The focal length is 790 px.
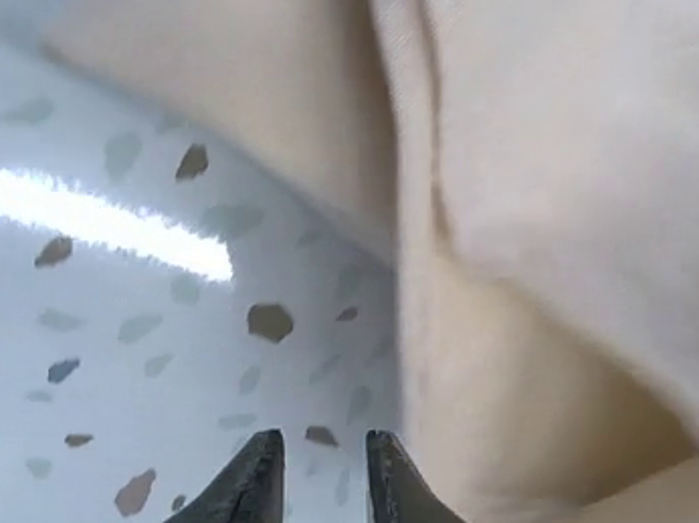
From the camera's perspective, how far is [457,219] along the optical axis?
22.7 centimetres

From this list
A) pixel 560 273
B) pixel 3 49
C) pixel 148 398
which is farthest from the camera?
pixel 148 398

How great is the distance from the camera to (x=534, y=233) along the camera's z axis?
0.781ft

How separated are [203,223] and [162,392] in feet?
0.205

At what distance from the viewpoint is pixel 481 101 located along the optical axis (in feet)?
0.740

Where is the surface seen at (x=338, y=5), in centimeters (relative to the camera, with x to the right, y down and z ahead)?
(-0.3, -7.0, 22.2)

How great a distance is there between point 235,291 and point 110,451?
71 mm

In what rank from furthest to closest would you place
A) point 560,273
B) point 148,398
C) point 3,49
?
point 148,398
point 560,273
point 3,49

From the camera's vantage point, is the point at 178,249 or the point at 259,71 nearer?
the point at 259,71

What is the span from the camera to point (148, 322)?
0.848 ft

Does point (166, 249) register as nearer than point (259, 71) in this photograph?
No

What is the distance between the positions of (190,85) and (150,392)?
0.109 meters

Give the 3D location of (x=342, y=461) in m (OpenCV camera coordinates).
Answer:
(-0.003, 0.082, 0.318)

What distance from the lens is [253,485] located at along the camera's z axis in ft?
0.364

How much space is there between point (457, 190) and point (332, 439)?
0.130 m

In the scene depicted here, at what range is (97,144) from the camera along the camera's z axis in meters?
0.231

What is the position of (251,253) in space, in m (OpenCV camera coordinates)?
(-0.033, -0.002, 0.265)

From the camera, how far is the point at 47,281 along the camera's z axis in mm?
239

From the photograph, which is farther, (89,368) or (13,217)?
(89,368)

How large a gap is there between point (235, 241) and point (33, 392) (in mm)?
80

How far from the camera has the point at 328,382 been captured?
0.300 metres

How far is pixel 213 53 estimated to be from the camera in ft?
0.709

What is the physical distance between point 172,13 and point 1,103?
0.172ft
